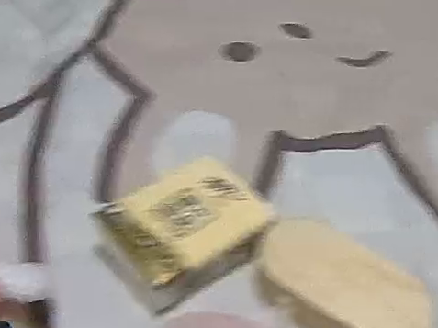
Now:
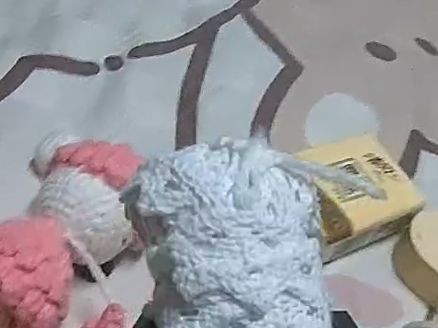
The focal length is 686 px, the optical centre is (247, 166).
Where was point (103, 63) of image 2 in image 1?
out of view
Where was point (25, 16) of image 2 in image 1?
out of view
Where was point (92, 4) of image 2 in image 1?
out of view
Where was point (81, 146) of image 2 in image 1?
out of view
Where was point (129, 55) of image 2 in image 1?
out of view
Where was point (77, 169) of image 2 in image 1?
out of view
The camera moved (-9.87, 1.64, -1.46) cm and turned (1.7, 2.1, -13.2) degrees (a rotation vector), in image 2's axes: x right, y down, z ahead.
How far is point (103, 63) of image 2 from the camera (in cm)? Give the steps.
In image 1: out of view, so can't triangulate
Depth by eye ≈ 39.1 cm
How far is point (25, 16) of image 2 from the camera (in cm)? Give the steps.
In image 1: out of view, so can't triangulate
Depth by eye ≈ 40.4 cm
